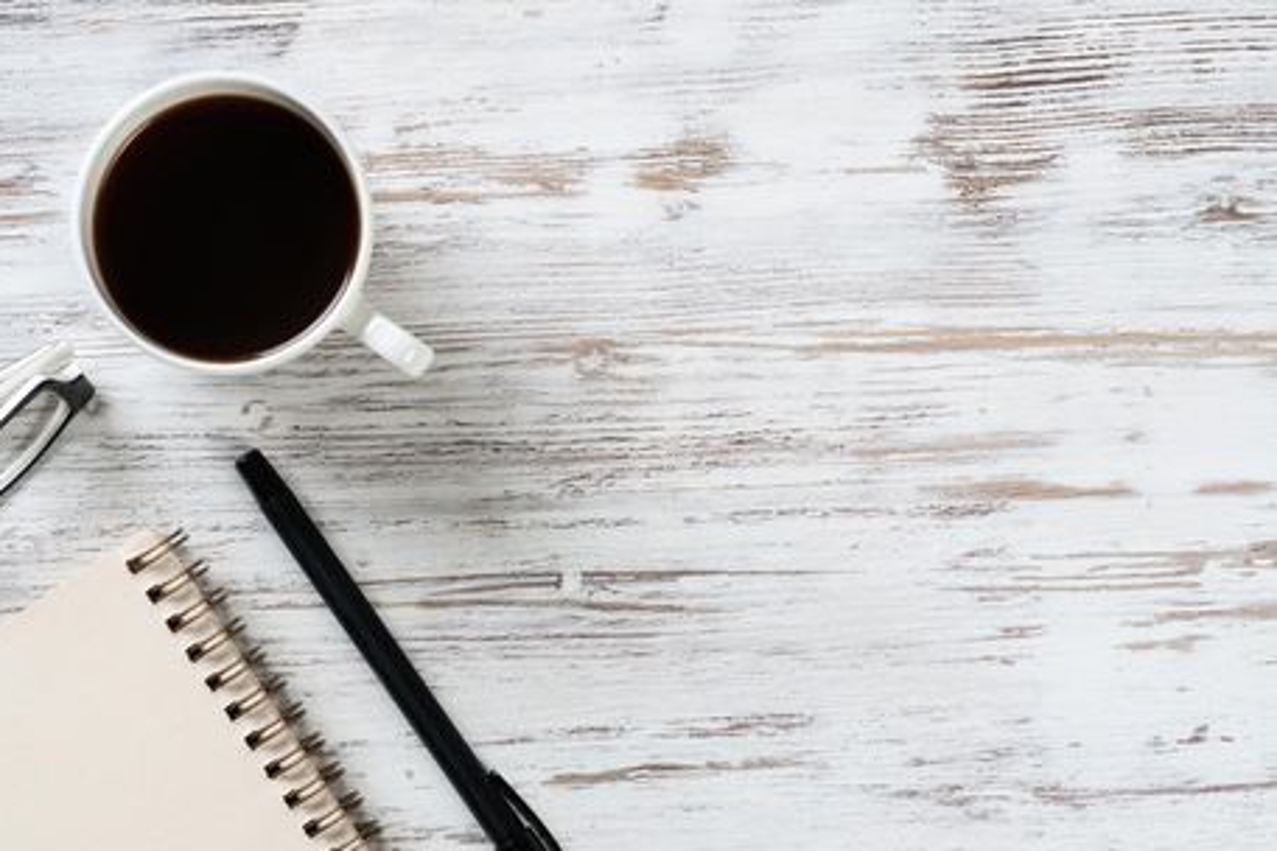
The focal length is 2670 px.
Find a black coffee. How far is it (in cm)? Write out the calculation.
Location: (225, 228)
Edge pixels: (127, 320), (323, 135)
Size in the image = √((323 - 127)² + (320 - 135)²) = 270 px
Actual size ≈ 6.4 cm
Depth = focal length × actual size / size in the image = 2670 × 6.4 / 270 = 63.3 cm
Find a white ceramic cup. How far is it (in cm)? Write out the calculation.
Location: (303, 334)
Edge pixels: (113, 118), (418, 376)
Size in the image = √((418 - 113)² + (376 - 118)²) = 399 px
Actual size ≈ 9.4 cm
Depth = focal length × actual size / size in the image = 2670 × 9.4 / 399 = 62.9 cm
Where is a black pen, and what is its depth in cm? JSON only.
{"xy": [429, 723], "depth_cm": 68.1}
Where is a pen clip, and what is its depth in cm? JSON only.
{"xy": [539, 835], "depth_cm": 68.9}
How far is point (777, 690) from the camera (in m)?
0.692
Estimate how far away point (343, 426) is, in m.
0.686
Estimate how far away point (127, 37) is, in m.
0.676
